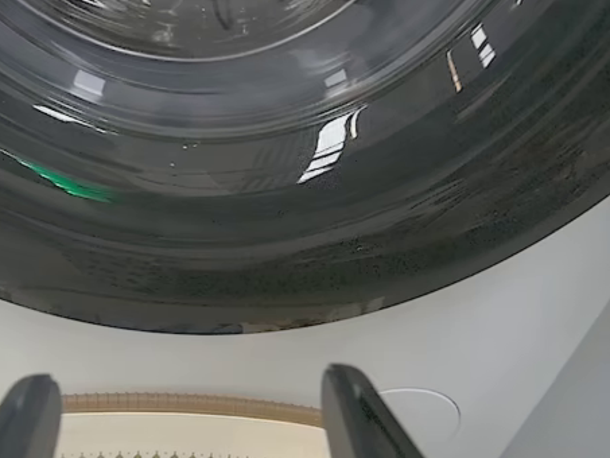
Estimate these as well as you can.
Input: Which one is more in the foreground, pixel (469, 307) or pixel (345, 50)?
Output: Pixel (345, 50)
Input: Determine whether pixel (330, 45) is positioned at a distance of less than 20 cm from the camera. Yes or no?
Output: No
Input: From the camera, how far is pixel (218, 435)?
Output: 41.1 cm
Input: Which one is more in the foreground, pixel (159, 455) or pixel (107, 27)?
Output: Pixel (107, 27)
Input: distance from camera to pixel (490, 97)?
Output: 29.5 cm
